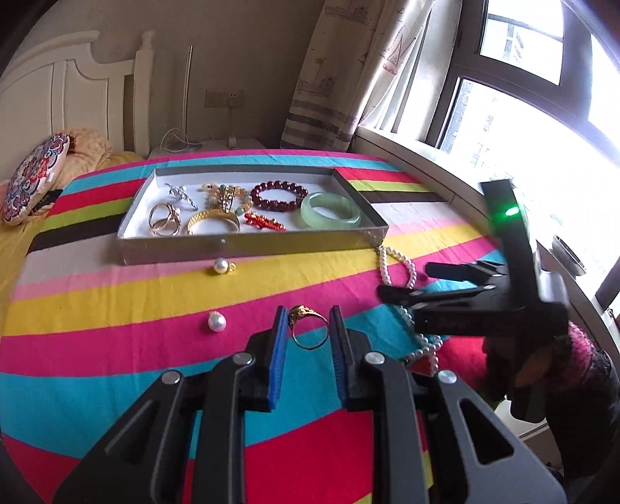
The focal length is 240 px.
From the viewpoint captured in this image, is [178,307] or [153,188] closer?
[178,307]

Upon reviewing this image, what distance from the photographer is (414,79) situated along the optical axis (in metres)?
0.66

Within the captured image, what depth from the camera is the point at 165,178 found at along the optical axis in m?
0.29

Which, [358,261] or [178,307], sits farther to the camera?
[358,261]

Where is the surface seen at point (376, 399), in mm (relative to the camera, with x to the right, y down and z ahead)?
(21, 46, 65)

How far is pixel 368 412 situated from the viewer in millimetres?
138

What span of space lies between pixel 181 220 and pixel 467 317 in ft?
0.95

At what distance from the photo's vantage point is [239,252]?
0.22 metres

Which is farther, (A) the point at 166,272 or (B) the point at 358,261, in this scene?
(B) the point at 358,261

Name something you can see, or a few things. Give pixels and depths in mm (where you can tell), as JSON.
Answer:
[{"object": "dark red bead bracelet", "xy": [279, 196]}, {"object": "grey tray", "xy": [252, 250], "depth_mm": 227}, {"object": "patterned pillow", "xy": [35, 178]}, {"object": "necklace", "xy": [399, 268]}, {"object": "window sill", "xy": [426, 163]}, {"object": "white headboard", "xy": [78, 89]}]

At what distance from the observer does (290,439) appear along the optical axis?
0.383ft

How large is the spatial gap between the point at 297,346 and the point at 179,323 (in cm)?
9.3

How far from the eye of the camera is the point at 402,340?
0.626ft

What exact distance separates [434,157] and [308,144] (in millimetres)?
479

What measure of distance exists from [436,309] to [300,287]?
0.12m

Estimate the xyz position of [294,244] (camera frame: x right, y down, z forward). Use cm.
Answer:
(-1.5, -1.1, 23.9)

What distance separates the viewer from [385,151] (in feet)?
2.15

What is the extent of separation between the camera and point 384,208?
383mm
